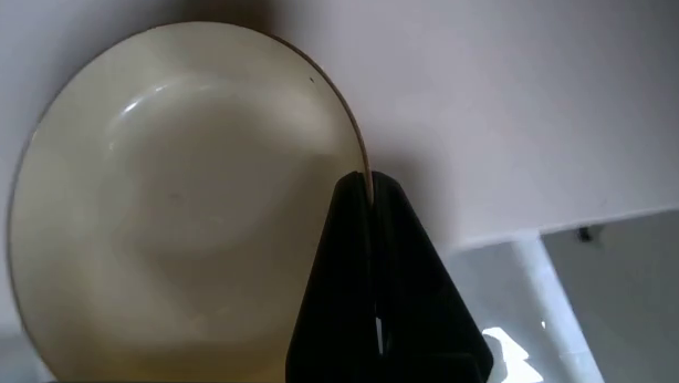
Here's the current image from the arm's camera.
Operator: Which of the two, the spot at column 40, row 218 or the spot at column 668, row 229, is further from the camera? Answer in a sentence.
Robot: Depth comparison of the spot at column 40, row 218 and the spot at column 668, row 229: the farther is the spot at column 668, row 229.
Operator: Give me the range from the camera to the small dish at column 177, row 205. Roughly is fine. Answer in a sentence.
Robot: From where the picture was taken, the small dish at column 177, row 205 is about 160 mm away.
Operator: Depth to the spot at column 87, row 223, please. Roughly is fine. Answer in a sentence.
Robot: The spot at column 87, row 223 lies at roughly 154 mm from the camera.
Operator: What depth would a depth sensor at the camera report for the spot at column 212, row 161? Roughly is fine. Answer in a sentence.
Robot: The depth at the spot at column 212, row 161 is 159 mm.
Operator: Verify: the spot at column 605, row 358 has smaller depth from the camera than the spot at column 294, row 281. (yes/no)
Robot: No.
